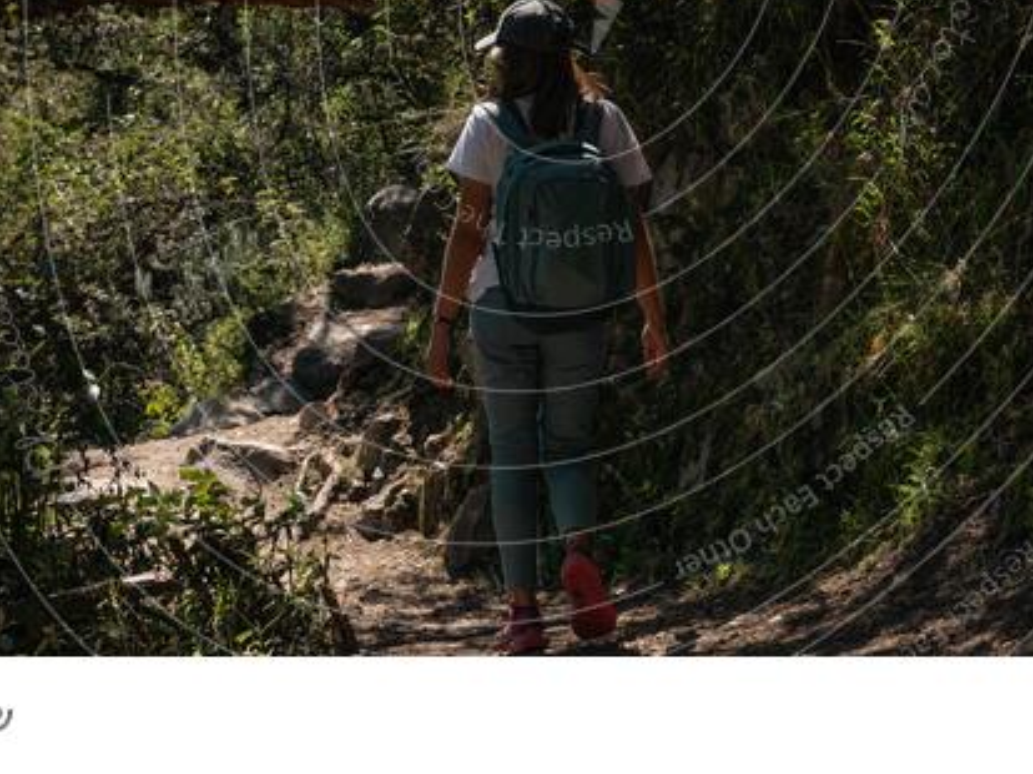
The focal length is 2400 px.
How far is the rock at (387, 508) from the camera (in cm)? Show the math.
Endpoints: (353, 525), (419, 525)
True size ~ 32.4 cm
Apparent size = 419 - 353 = 66 px
Depth = focal length * true size / apparent size = 2400 * 32.4 / 66 = 1178.2 cm
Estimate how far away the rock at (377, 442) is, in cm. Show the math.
Endpoints: (389, 410), (362, 483)
True size ~ 41.6 cm
Apparent size = sqrt((389 - 362)**2 + (483 - 410)**2) = 78 px
Depth = focal length * true size / apparent size = 2400 * 41.6 / 78 = 1280.0 cm
